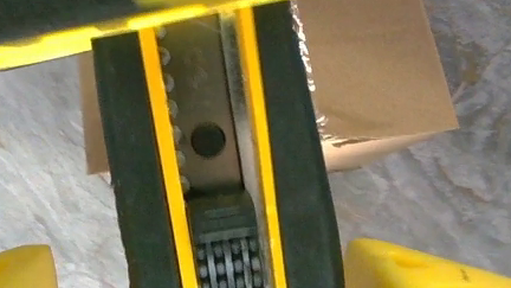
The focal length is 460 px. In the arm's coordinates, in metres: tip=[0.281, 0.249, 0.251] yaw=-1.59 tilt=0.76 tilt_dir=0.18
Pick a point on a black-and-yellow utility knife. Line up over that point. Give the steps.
Black-and-yellow utility knife: pixel (211, 219)
Going straight down, the gripper lands at: (199, 264)
Offset right in the picture ≈ 0.007 m
Offset up in the picture ≈ 0.008 m
Picture right, in the arm's axes = (cos(yaw), sin(yaw)) = (cos(-1.59), sin(-1.59)) = (-0.019, -1.000)
Picture up, in the arm's axes = (-sin(yaw), cos(yaw)) = (1.000, -0.019)
Move = offset right · picture right + offset up · picture up = 0.007 · (-0.019, -1.000) + 0.008 · (1.000, -0.019) = (0.008, -0.007) m
Target = tip + move = (0.281, 0.249) + (0.008, -0.007) = (0.289, 0.242) m
Length of the move = √(0.008² + (-0.007)²) = 0.011 m
Lined up to begin with (within 0.02 m)? 0.011 < 0.02, so yes
